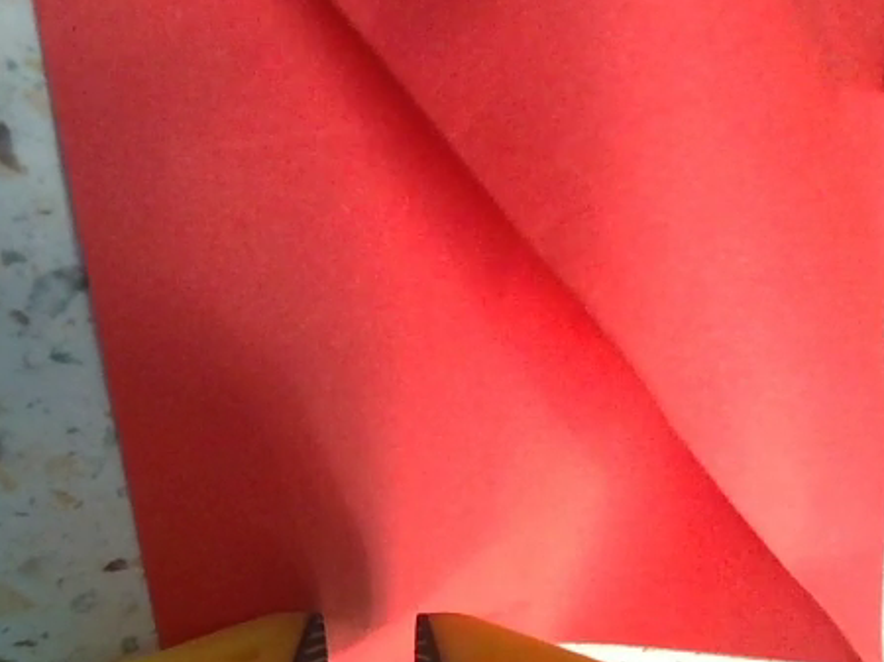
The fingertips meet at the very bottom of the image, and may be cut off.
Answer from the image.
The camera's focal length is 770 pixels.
Query: How much do the fingers need to go left or right to get in line with the red sheet at (497, 213)?
Result: 0.6 in to the right
